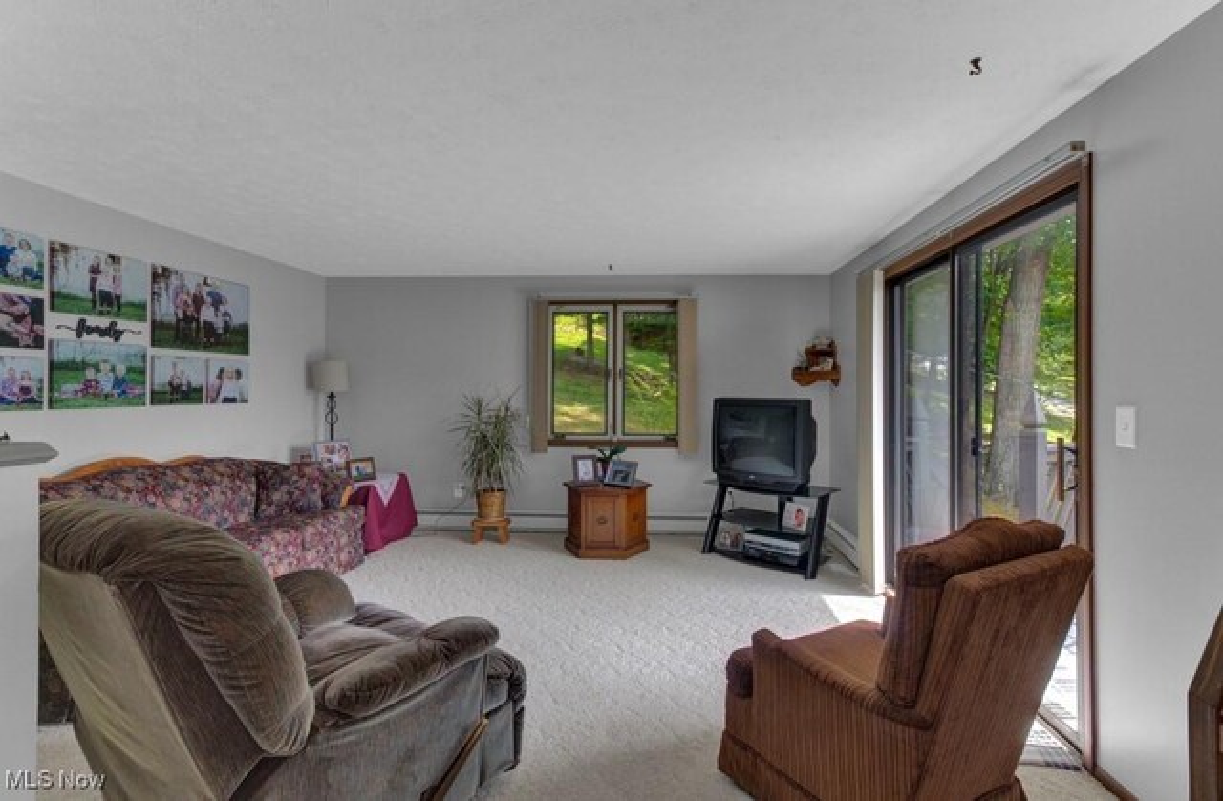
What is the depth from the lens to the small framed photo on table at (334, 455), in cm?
484.4
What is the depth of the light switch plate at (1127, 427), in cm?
184.6
